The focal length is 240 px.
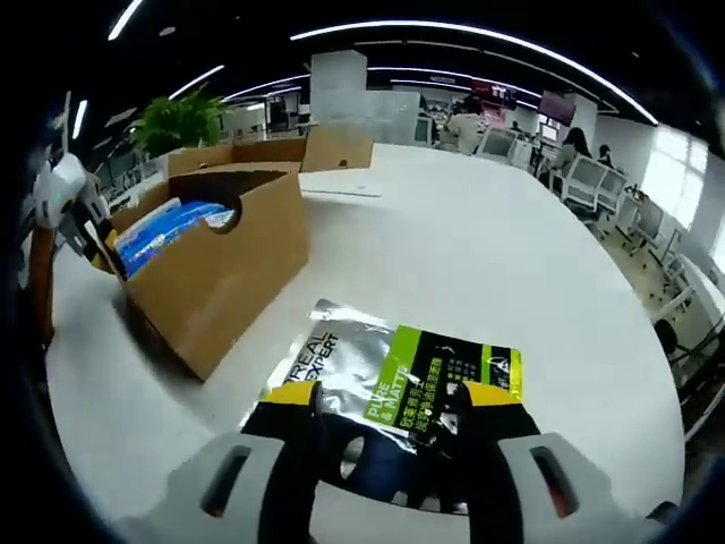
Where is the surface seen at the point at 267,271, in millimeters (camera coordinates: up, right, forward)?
(4, -89, 176)

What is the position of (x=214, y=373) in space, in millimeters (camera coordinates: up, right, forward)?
(-70, -120, 133)

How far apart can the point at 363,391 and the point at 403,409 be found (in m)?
0.028

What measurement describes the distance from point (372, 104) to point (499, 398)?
3.631 feet

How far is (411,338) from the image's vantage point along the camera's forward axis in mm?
169

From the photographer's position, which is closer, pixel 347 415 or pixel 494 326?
pixel 347 415

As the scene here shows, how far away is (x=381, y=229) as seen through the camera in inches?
11.51

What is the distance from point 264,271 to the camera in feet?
0.563

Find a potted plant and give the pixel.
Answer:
(181, 119)

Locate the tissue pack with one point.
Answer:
[170,232]

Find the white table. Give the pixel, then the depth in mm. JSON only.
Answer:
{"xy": [487, 249], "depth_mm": 271}

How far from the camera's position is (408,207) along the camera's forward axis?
348mm

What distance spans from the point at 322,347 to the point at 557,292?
248 millimetres

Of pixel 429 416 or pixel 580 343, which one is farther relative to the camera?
pixel 580 343

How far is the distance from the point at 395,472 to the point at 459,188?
1.562 feet

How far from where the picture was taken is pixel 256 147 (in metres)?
0.341

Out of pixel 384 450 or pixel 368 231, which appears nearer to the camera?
pixel 384 450

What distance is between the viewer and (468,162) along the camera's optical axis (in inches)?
27.04

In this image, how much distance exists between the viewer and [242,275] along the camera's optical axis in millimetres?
150

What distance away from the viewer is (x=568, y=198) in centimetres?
183.7
